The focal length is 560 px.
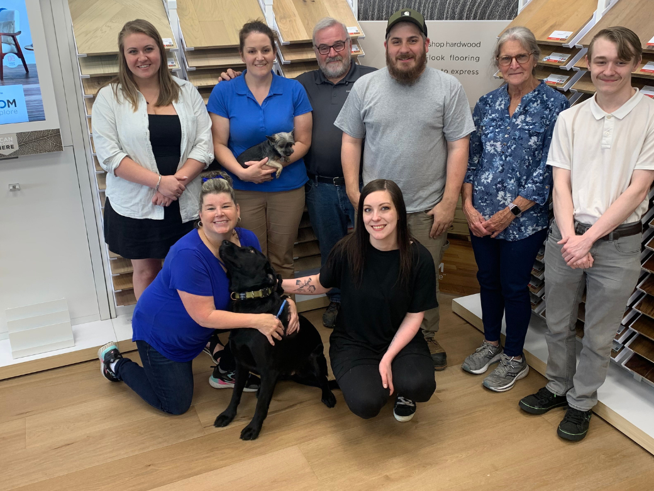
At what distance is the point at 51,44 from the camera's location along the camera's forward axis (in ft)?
8.99

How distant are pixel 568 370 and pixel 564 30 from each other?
5.44 ft

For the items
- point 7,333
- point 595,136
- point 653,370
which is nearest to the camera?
point 595,136

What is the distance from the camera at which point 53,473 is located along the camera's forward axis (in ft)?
7.01

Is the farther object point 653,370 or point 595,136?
point 653,370

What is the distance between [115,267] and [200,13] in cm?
145

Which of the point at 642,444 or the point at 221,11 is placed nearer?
the point at 642,444

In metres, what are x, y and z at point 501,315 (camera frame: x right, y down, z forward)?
(0.86, 0.35, 2.80)

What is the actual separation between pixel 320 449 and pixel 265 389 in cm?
33

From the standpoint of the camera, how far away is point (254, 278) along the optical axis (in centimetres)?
220

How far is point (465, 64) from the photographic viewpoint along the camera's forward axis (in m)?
3.53

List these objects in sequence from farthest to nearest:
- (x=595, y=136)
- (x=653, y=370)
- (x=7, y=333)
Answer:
(x=7, y=333), (x=653, y=370), (x=595, y=136)

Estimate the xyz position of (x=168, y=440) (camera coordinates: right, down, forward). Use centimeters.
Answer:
(-67, 82, 232)

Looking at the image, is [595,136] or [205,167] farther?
[205,167]

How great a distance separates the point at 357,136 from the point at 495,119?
23.9 inches

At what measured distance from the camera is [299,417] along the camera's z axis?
8.05ft

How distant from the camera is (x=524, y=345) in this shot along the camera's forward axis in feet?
9.50

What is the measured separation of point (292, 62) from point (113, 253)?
4.81ft

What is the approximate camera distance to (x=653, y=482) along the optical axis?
2.14 metres

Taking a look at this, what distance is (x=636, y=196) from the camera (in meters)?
2.04

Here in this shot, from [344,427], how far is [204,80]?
1.87 m

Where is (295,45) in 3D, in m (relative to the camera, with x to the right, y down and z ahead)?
(-0.18, -1.13, 3.16)

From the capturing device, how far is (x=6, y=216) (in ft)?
9.36
